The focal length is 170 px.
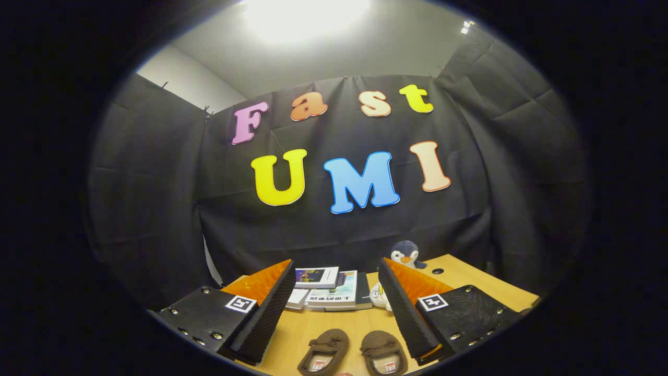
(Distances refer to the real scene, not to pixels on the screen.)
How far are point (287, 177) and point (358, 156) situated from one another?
0.360 m

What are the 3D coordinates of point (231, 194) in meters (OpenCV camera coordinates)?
(-0.588, 0.027, 0.786)

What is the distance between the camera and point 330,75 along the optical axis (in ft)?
4.330

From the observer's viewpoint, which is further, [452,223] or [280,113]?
[280,113]

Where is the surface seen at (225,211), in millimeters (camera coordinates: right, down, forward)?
(-632, 135, 778)

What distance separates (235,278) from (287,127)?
1059mm

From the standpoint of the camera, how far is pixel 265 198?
0.784 m

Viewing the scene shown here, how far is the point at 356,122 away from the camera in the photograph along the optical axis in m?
0.787

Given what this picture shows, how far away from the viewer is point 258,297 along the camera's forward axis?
7.0 cm

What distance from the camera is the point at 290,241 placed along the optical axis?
2.518 feet

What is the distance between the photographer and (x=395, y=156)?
2.497ft

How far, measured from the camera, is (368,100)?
79.0 cm

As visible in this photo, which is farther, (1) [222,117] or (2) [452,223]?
(1) [222,117]

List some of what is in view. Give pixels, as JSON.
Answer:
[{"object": "counter", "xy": [334, 322]}]

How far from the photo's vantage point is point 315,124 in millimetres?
800

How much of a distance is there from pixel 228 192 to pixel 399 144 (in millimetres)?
948

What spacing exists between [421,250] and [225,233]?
1.058 m
